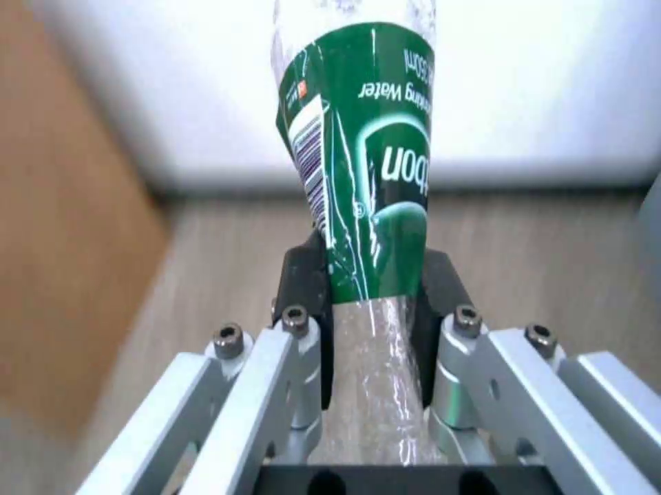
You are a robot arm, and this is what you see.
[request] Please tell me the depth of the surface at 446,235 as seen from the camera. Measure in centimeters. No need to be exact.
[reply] Around 55 cm.
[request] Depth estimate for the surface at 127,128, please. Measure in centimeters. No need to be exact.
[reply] Around 61 cm.
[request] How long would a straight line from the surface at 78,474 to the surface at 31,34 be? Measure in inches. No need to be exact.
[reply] Around 18 in.
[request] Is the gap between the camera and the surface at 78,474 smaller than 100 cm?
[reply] Yes.
